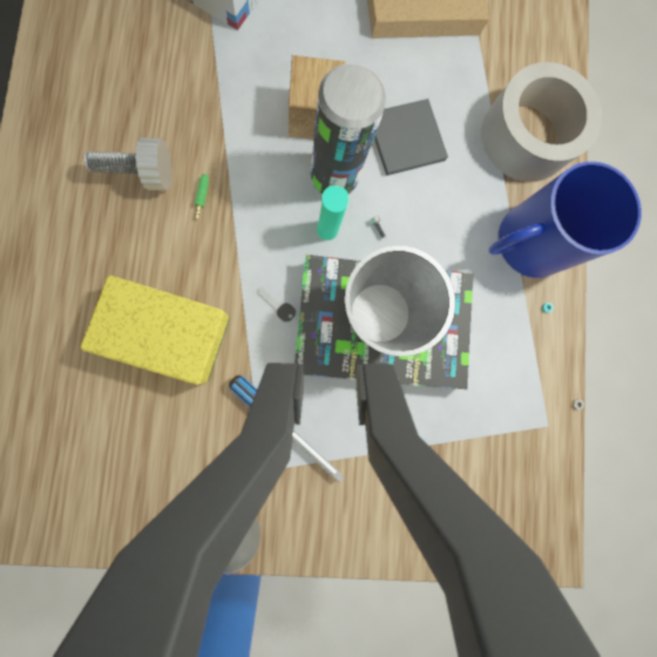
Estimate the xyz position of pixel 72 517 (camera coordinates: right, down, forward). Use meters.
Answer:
(-0.243, 0.179, 0.380)

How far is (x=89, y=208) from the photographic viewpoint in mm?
411

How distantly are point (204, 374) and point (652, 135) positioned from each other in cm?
186.0

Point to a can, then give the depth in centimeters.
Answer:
[345,126], 30.6 centimeters

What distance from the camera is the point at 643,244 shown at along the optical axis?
1419 millimetres

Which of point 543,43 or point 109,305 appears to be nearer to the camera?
point 109,305

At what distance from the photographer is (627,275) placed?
4.597 feet

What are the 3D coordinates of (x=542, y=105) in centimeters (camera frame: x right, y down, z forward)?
(24.6, -25.7, 46.1)

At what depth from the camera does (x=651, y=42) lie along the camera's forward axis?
1.511m

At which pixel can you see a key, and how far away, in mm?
(278, 306), 416 mm

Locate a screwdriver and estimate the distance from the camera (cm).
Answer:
(245, 397), 38.8 cm

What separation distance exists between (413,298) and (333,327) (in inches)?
3.22

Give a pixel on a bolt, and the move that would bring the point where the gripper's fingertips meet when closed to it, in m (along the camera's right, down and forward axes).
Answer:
(378, 225), offset (0.053, -0.124, 0.313)

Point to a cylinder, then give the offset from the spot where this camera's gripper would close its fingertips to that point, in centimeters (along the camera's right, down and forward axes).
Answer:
(332, 212), offset (0.3, -11.6, 23.9)

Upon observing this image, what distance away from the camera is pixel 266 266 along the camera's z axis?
42.1 cm

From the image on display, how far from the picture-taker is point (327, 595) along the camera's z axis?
1.201 meters

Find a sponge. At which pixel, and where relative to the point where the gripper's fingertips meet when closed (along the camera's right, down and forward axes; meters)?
(155, 331), offset (-0.158, -0.011, 0.250)

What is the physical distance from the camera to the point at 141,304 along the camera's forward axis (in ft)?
1.205

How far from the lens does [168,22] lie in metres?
0.440

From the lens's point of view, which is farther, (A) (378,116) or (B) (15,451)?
(B) (15,451)

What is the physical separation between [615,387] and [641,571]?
0.591 m

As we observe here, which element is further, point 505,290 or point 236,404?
point 505,290

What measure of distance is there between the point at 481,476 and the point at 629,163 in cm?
157.5
